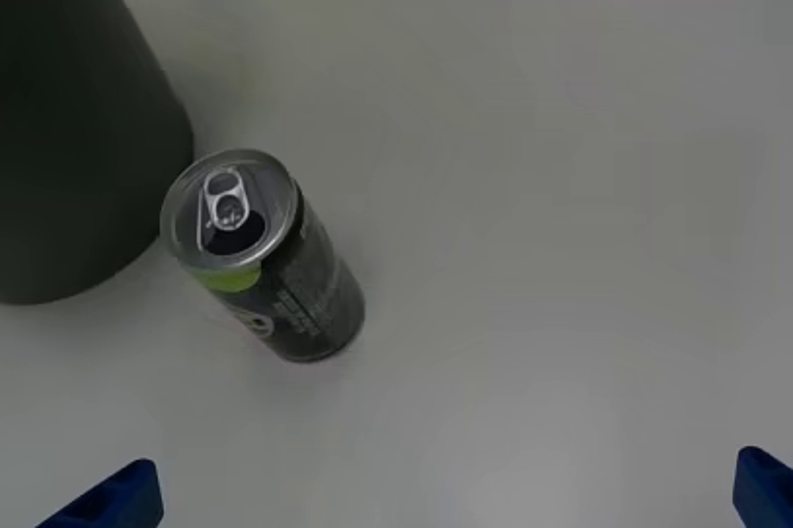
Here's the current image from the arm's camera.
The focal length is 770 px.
the can width: 0.048 meters
the can depth from viewpoint: 0.278 meters
